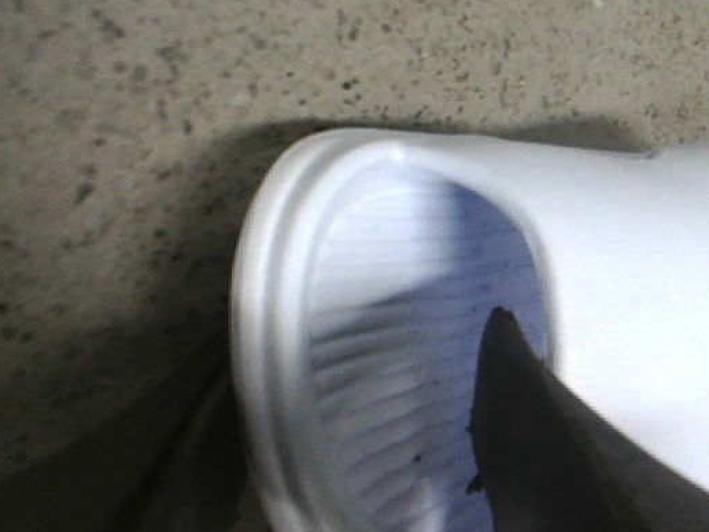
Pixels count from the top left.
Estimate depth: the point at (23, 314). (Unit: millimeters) 110 mm
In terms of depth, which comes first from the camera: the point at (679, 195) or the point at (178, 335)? the point at (178, 335)
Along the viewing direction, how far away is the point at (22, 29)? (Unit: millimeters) 110 mm
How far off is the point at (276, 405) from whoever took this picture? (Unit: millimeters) 112 mm
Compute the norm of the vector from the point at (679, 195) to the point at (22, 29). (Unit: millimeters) 135 mm
